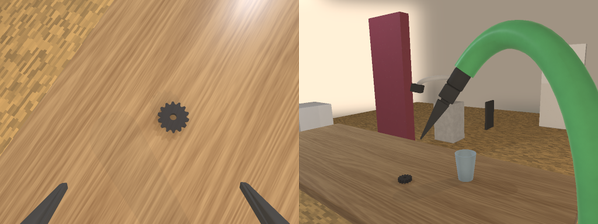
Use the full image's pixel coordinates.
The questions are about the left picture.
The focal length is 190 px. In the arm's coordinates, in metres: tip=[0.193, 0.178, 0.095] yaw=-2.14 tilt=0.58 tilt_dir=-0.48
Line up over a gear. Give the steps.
Gear: at (175, 112)
Spot straight below the gripper: (159, 167)
Error right in the image ≈ 0.027 m
Error up in the image ≈ 0.079 m
Image right, in the arm's axes = (cos(yaw), sin(yaw)) = (cos(-2.14), sin(-2.14)) = (-0.539, -0.842)
Image up, in the arm's axes = (-sin(yaw), cos(yaw)) = (0.842, -0.539)
Move = error right * image right + error up * image up = 0.027 * (-0.539, -0.842) + 0.079 * (0.842, -0.539) = (0.052, -0.065) m
Target = tip + move = (0.193, 0.178) + (0.052, -0.065) = (0.245, 0.113) m
Length of the move = sqrt(0.052^2 + (-0.065)^2) = 0.083 m
Lined up to begin with (within 0.02 m)? 0.083 >= 0.02, so no
